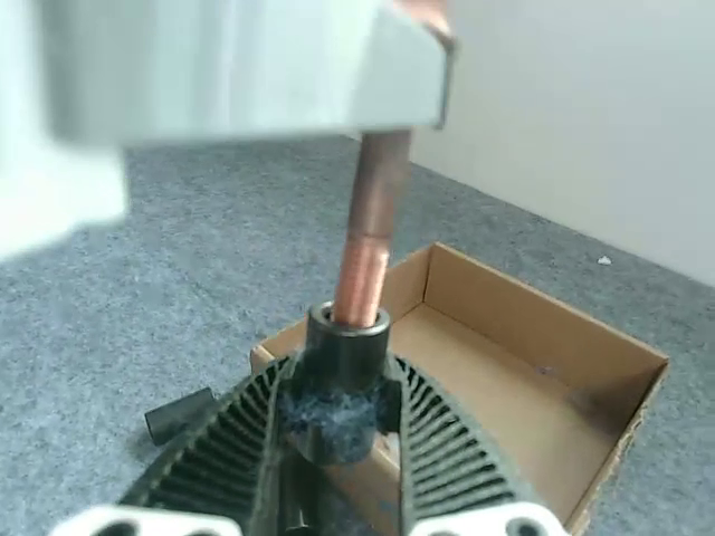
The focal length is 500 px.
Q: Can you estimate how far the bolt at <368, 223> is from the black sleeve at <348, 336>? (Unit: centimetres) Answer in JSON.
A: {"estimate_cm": 2.3}
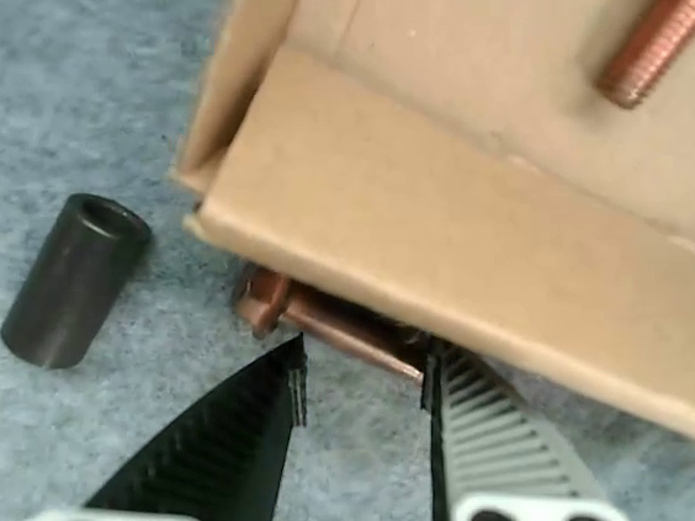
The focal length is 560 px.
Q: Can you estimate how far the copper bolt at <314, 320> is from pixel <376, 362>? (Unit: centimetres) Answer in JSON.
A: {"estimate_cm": 1.8}
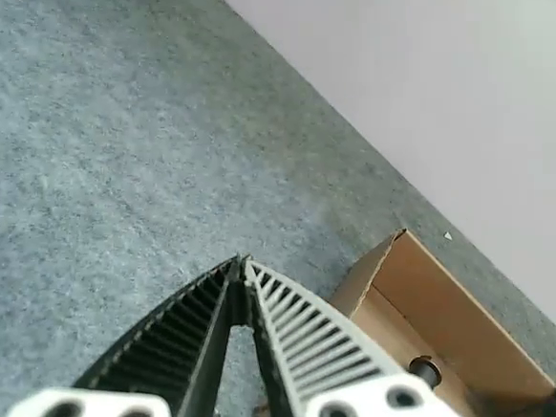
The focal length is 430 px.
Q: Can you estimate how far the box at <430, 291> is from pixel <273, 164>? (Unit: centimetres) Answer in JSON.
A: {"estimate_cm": 14.5}
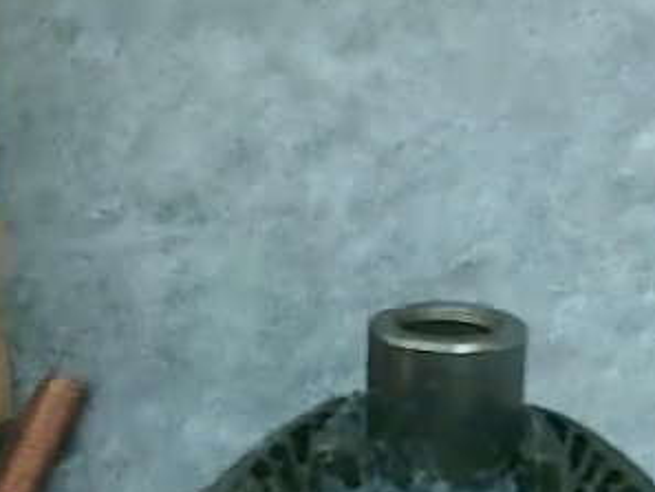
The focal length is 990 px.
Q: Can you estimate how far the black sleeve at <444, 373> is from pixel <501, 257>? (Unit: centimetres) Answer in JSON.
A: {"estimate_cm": 9.0}
